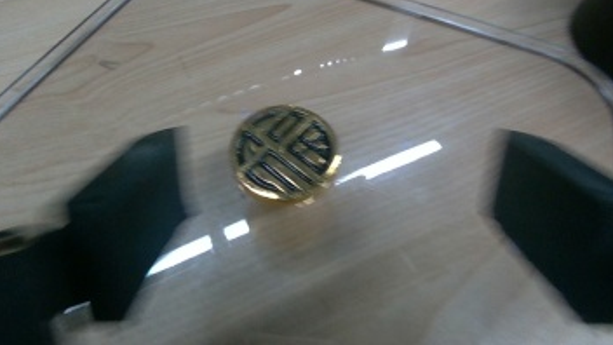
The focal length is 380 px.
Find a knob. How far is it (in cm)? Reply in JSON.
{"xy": [288, 152], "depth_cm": 11.3}
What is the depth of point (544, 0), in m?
0.211
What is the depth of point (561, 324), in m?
0.120
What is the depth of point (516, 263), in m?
0.131
